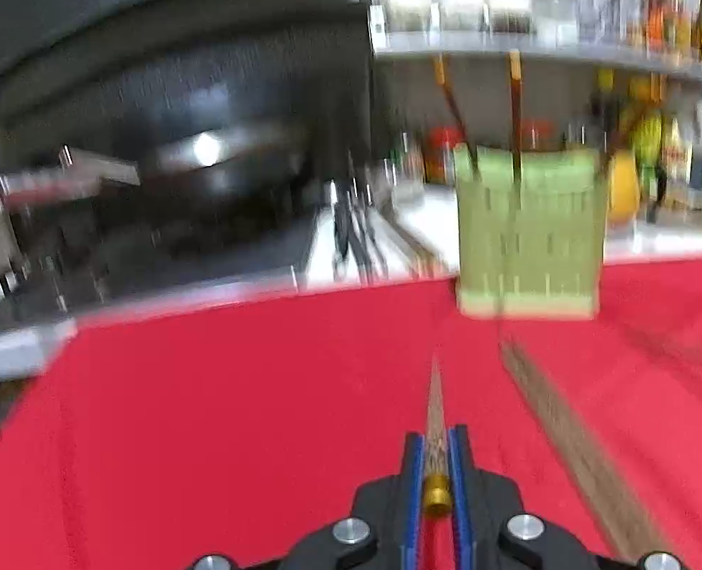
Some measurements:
Query: Need to know if the spot at pixel column 257, row 276 is further from the camera than the spot at pixel column 693, row 7.
Result: No.
Query: Tell me: the spot at pixel column 119, row 541 or the spot at pixel column 328, row 33, which is nearer the camera? Answer in a sentence.
Result: The spot at pixel column 119, row 541 is nearer.
Query: quick q: the spot at pixel column 383, row 356 farther from cam than the spot at pixel column 290, row 13?
Result: No.
Query: Quick one: depth of the spot at pixel column 468, row 315, in cm? A rough figure will do. Answer in a sentence.
Result: It's about 39 cm away.
